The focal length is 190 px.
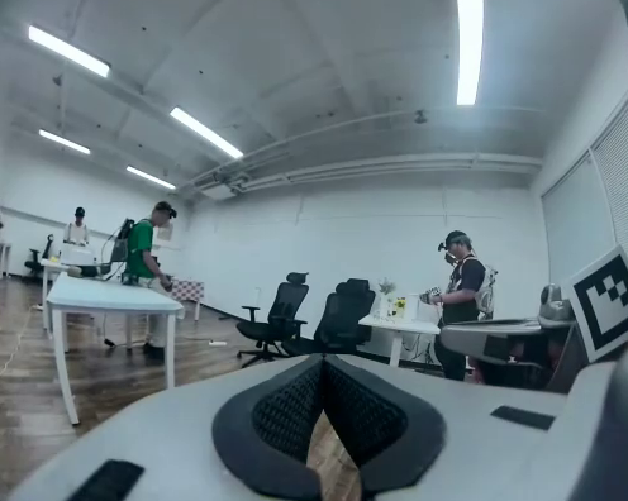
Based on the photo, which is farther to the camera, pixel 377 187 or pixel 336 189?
pixel 336 189

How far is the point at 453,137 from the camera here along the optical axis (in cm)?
217.5

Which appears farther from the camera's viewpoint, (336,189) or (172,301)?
(336,189)

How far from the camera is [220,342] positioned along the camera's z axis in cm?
230.8

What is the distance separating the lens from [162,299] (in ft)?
3.764

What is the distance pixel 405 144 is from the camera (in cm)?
263.1

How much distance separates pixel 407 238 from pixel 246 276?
119.00 inches

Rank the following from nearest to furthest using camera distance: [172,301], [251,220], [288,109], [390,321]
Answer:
[172,301] → [390,321] → [288,109] → [251,220]

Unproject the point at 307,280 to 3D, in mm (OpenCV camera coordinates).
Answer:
(-115, 486, 3098)

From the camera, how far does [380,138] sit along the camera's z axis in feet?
8.781

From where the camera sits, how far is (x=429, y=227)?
2395mm

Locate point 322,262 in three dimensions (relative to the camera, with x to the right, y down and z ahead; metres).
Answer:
(0.131, 0.191, 3.039)

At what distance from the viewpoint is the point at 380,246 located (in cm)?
266.2

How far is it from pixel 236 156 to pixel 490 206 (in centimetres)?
380.7

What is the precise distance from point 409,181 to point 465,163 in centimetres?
85.6

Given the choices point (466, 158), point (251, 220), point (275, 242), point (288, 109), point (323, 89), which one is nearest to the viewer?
point (466, 158)

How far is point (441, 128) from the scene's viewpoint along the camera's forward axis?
6.985 ft

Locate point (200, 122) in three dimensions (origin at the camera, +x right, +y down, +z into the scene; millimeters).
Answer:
(-1479, -1689, 2067)

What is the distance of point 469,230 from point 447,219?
332 mm

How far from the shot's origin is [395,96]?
2.250 m

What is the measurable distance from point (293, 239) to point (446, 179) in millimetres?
2680

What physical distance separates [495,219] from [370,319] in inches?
90.71

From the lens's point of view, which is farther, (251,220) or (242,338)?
(251,220)
